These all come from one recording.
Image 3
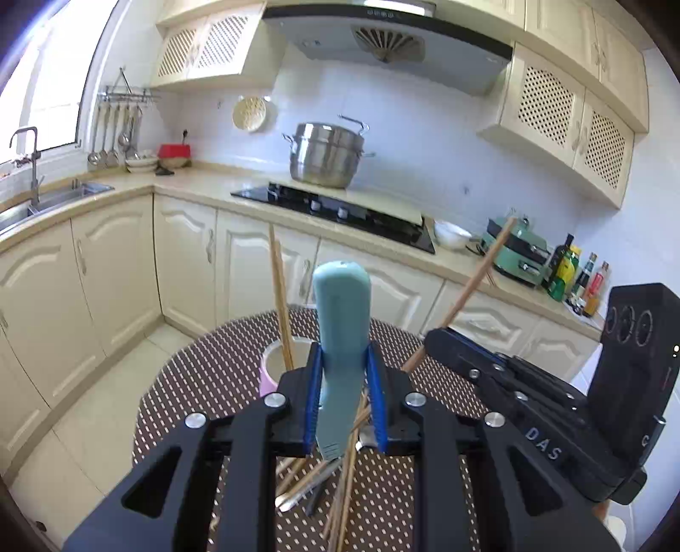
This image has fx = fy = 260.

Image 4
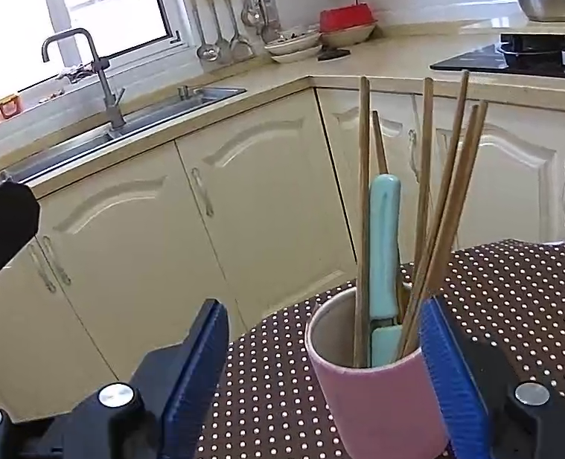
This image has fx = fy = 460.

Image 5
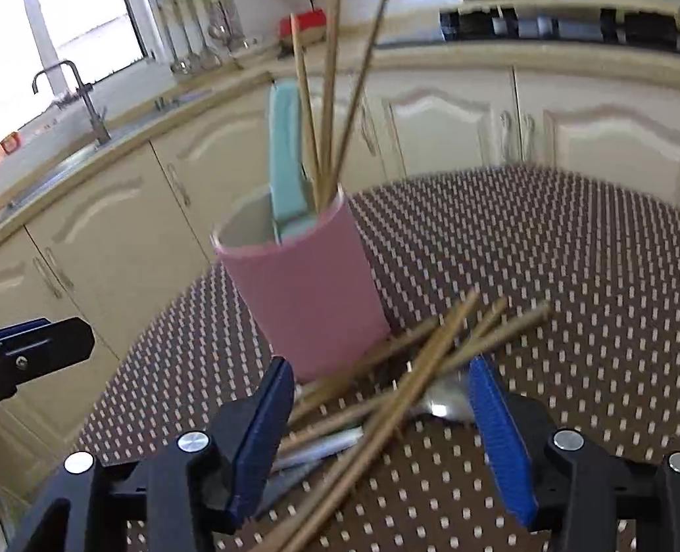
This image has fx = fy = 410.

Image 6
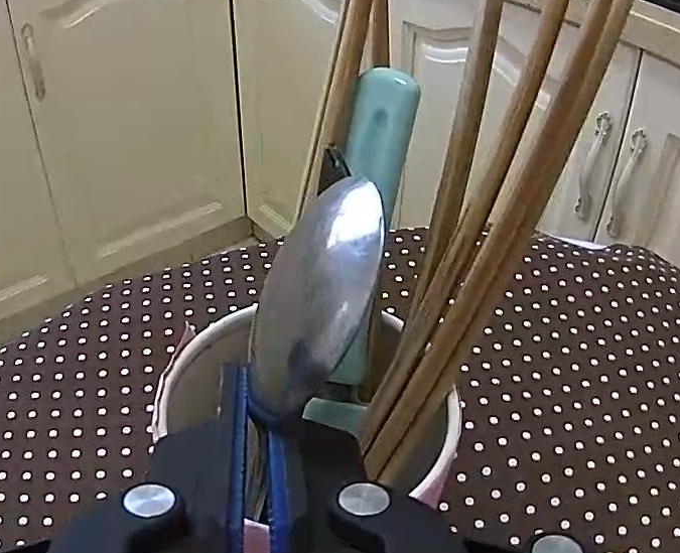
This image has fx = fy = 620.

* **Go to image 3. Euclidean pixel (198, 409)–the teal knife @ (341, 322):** 28.6cm
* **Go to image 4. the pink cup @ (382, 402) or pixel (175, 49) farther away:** pixel (175, 49)
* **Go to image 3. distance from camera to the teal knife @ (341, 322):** 10.1cm
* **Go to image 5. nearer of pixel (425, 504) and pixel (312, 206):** pixel (425, 504)
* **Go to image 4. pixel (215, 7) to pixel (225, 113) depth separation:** 41.9cm
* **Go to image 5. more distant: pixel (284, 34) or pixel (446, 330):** pixel (284, 34)
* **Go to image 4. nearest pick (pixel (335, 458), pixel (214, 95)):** pixel (335, 458)
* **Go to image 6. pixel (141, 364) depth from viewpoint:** 29.6cm
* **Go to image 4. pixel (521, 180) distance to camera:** 75.7cm
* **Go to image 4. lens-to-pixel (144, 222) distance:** 112.4cm
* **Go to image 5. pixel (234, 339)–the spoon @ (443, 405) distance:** 17.6cm
